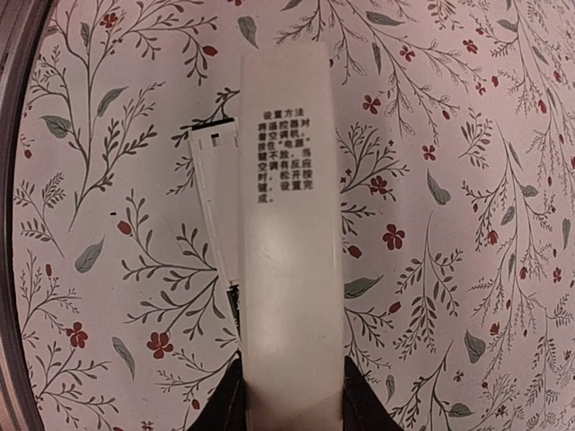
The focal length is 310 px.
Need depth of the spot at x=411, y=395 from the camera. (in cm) approximately 19.0 cm
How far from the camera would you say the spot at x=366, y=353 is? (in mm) approximately 188 mm
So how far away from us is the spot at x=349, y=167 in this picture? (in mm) approximately 195 mm
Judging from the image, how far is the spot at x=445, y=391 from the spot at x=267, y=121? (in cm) approximately 23.8 cm
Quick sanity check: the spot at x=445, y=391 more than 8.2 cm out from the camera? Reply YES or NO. YES
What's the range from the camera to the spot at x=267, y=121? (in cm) approximately 8.4 cm
